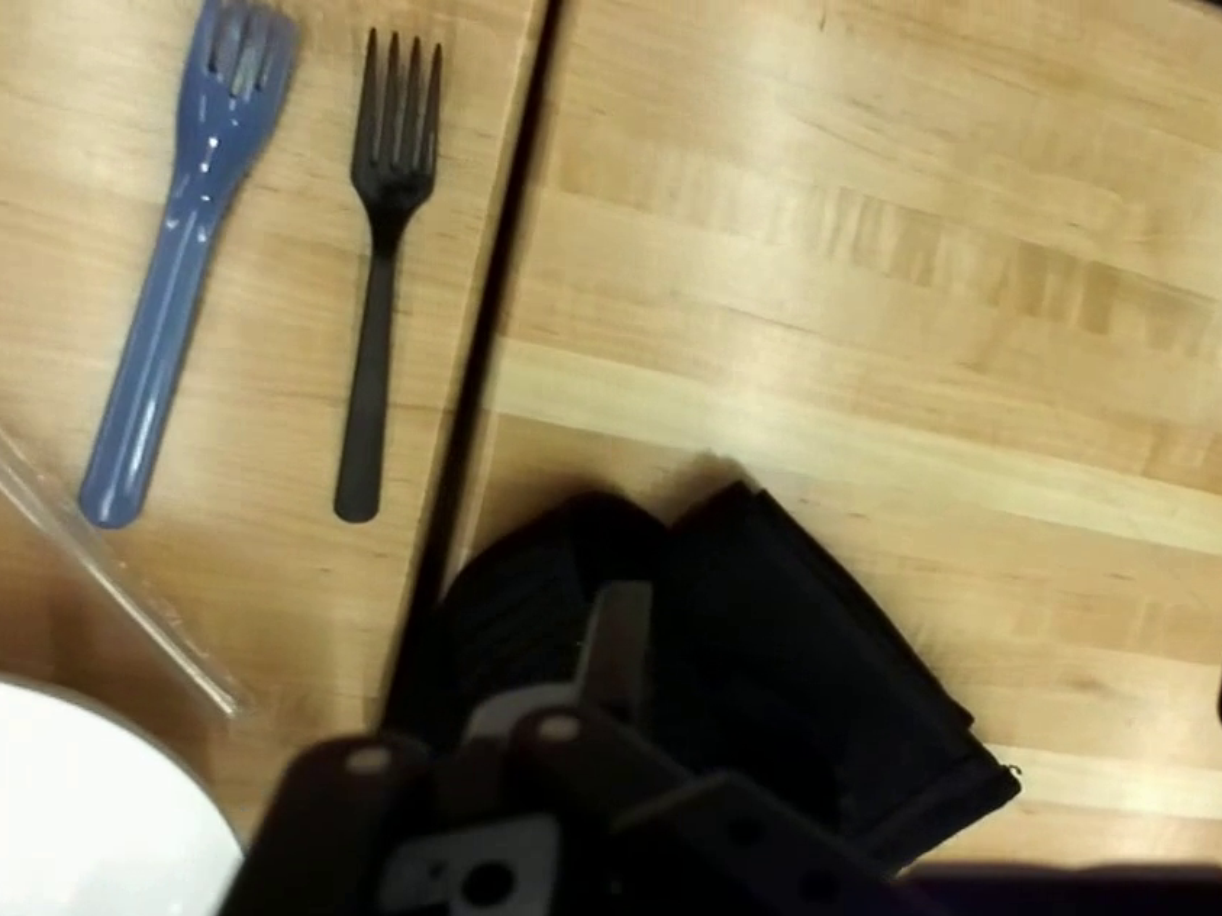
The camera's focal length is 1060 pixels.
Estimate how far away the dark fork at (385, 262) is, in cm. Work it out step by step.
Physical span ~ 14.7 cm
Edge pixels: (364, 520), (401, 72)
Span in the image = sqrt((401 - 364)**2 + (520 - 72)**2) = 450 px
Depth = focal length * physical span / span in the image = 1060 * 14.7 / 450 = 34.6 cm
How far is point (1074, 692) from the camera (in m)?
0.484
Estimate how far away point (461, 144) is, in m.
0.343
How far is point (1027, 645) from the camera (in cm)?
46.8
